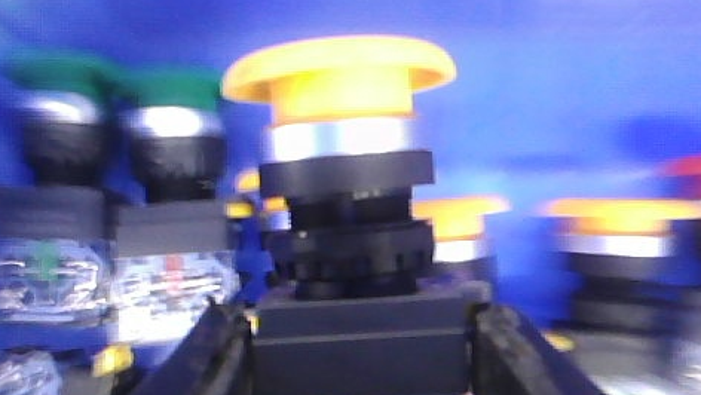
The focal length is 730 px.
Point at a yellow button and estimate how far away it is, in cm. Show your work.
Pixel: (358, 74)
Opposite edges: (221, 85), (454, 71)
Apparent size = √((454 - 221)² + (85 - 71)²) = 233 px
Real size ≈ 4.0 cm
Distance = focal length × real size / apparent size = 730 × 4.0 / 233 = 12.5 cm
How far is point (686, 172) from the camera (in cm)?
21.1
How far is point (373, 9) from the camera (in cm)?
21.3
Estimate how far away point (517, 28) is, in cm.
22.8
